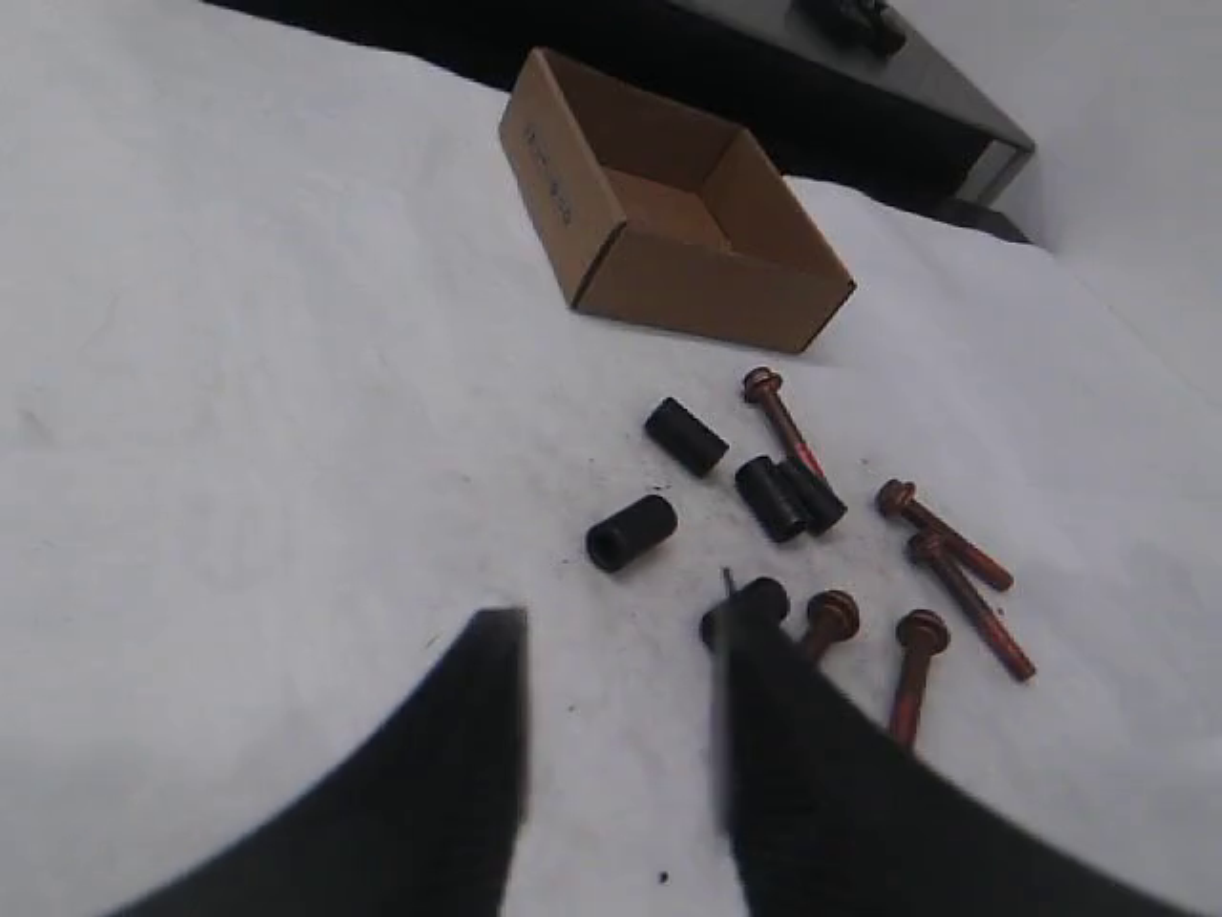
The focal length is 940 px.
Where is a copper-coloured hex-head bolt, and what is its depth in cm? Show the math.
Pixel: (833, 619)
Opposite edges: (809, 602), (840, 641)
Apparent size = sqrt((840 - 809)^2 + (641 - 602)^2) = 50 px
Real size ≈ 1.7 cm
Distance = focal length * real size / apparent size = 940 * 1.7 / 50 = 32.0 cm
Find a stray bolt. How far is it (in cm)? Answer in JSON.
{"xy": [760, 383], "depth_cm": 42.6}
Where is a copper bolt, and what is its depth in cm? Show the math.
Pixel: (898, 497)
Opposite edges: (882, 489), (1007, 571)
Apparent size = sqrt((1007 - 882)^2 + (571 - 489)^2) = 149 px
Real size ≈ 6.6 cm
Distance = focal length * real size / apparent size = 940 * 6.6 / 149 = 41.6 cm
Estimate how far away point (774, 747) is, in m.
0.089
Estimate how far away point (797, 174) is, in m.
0.711
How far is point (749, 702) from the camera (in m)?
0.098
